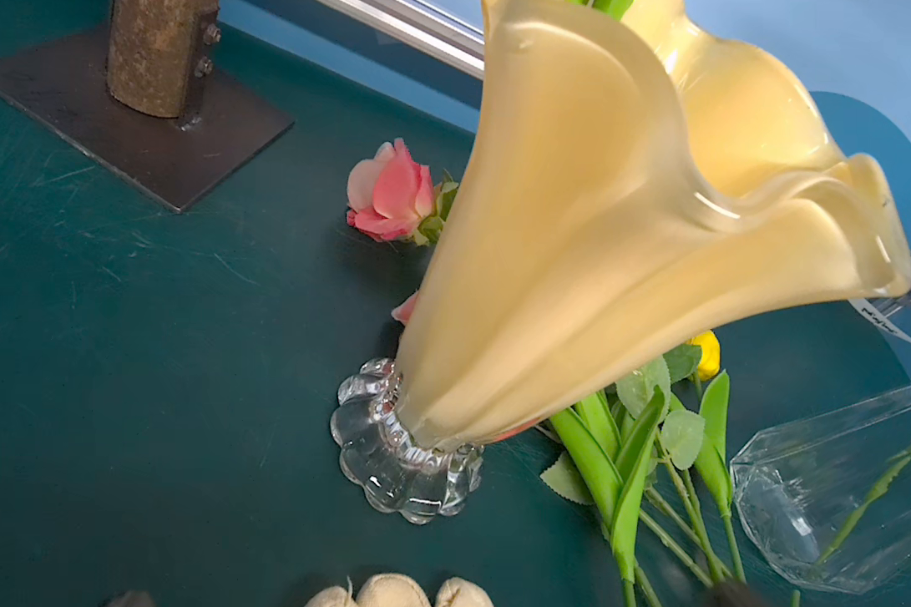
<question>Need the left-right offset of the metal base plate at (129, 125) wrt the fingertips. No need to be exact. Use a full sentence.</question>
<answer>For the fingers to line up with the metal base plate at (129, 125), the hand should shift 19 cm to the left.</answer>
<question>The amber vase at (595, 219) sideways from the fingers: how far? No need to be exact. Use a full sentence.</question>
<answer>For the fingers to line up with the amber vase at (595, 219), the hand should shift 4 cm to the right.</answer>
<question>how far is the metal base plate at (129, 125) in front of gripper along the direction its pointing
No need to be exact. Use a full sentence.</question>
<answer>Projected onto the approach axis, the distance from the fingertips to the metal base plate at (129, 125) comes to 28 cm.</answer>
